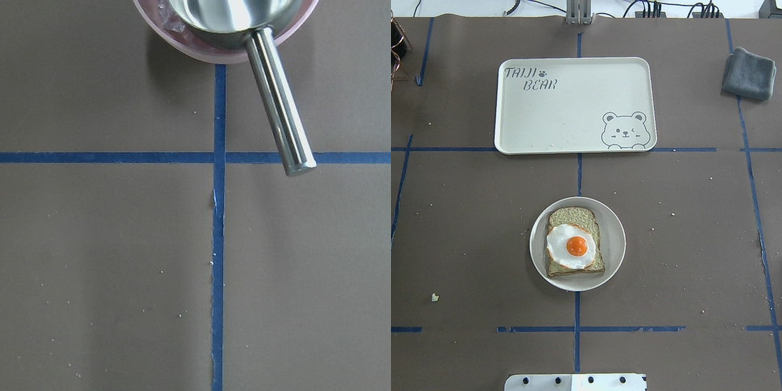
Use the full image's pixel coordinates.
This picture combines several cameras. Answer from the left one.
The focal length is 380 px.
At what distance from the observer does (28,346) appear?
35.6cm

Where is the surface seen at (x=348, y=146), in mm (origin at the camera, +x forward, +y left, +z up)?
(329, -136, 43)

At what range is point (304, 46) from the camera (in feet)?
1.093

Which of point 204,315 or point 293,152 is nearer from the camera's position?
point 293,152

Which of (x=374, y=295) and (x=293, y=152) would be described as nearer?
(x=293, y=152)

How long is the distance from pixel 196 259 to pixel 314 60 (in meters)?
0.208

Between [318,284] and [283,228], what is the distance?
0.193 ft

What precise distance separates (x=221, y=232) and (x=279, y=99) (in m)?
0.146

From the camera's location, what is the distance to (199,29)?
0.250m

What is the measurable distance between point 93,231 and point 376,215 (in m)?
0.255

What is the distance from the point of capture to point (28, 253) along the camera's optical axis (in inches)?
14.03

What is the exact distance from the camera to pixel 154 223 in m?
0.345

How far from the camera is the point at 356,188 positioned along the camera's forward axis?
0.329m

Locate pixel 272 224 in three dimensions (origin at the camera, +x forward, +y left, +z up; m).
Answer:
(0.336, -0.069, -0.026)

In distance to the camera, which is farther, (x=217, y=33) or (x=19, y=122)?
(x=19, y=122)

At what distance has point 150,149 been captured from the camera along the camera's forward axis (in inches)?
13.62

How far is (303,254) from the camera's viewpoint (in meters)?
0.333
